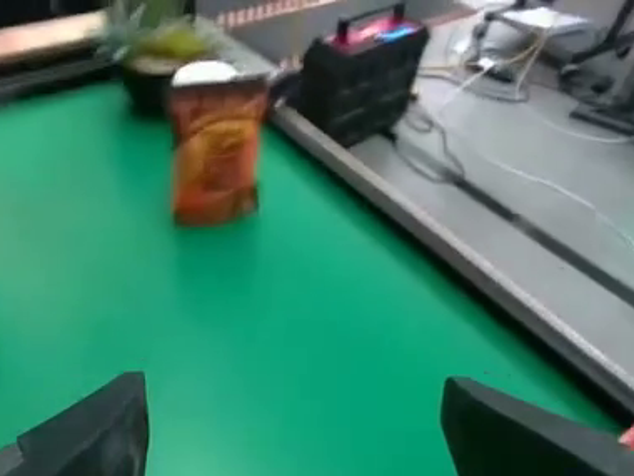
[INFO] measured fingertip distance to the taco seasoning packet at (x=216, y=97) (cm): 33
